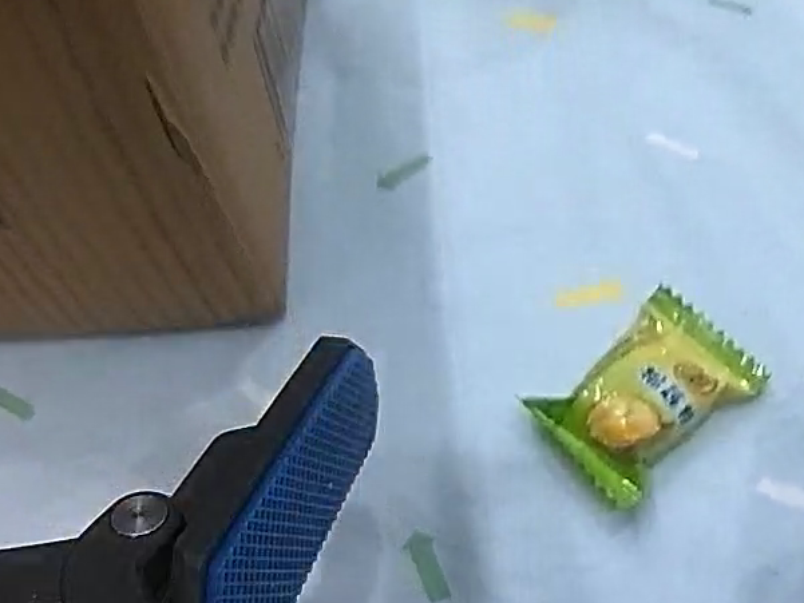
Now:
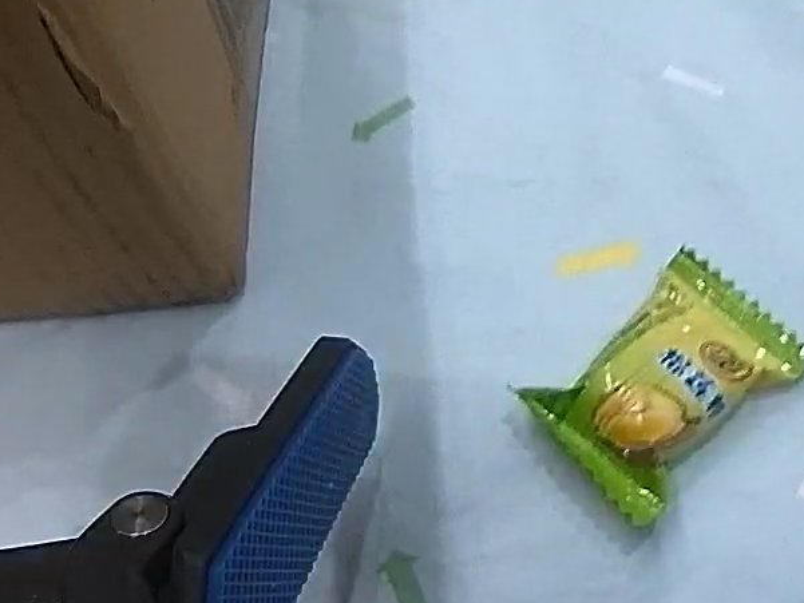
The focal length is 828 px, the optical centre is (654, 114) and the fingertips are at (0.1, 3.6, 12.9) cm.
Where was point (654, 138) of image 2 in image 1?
[638, 193]
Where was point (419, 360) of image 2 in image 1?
[438, 375]
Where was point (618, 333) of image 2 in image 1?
[606, 354]
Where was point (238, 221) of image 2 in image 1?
[281, 254]
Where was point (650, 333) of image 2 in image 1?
[632, 354]
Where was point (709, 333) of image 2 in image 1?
[681, 355]
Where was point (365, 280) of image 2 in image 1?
[390, 308]
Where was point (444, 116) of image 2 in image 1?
[458, 171]
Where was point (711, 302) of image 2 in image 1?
[683, 330]
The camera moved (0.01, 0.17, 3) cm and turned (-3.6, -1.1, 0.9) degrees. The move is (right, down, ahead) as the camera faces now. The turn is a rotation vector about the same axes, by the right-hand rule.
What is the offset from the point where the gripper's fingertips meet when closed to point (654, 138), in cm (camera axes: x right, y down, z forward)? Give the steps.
Same point in image 1: (638, 193)
Lens distortion: small
Corrected for the turn = (638, 193) rotated by (3.6, 1.1, -0.9) degrees = (655, 141)
Parallax in y = 141 - 138 = 3 px, too small to triangulate
Depth ≈ 17.5 cm
Right of the camera = (x - centre x) * depth / focal length = (654 - 654) * 17.5 / 828 = 0.0 cm
Down from the camera = (y - centre y) * depth / focal length = (138 - 114) * 17.5 / 828 = 0.5 cm
Offset = (right, down, depth) - fingertips = (0.0, 0.5, 17.5) - (0.1, 3.6, 12.9) = (-0.1, -3.1, 4.6) cm
Is that point where the fingertips would close? no
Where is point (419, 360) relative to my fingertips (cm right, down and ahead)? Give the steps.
Same point in image 1: (438, 375)
Lens distortion: large, but it mostly cancels out here
Corrected for the turn = (438, 375) rotated by (3.6, 1.1, -0.9) degrees = (462, 321)
Parallax in x = 462 - 419 = 43 px
Pixels from centre = 462 - 654 = -192 px
Depth = (focal length * move right - pixels from centre * move ahead) / parallax = (828 * 0.01 - (-192) * 3) / 43 = (8.28 - (-576)) / 43 = 584.28 / 43 = 13.6 cm
Right of the camera ≈ -4.1 cm
Down from the camera ≈ 4.3 cm
Offset = (right, down, depth) - fingertips = (-4.1, 4.3, 13.6) - (0.1, 3.6, 12.9) = (-4.2, 0.7, 0.7) cm
Is that point where the fingertips would close? maybe
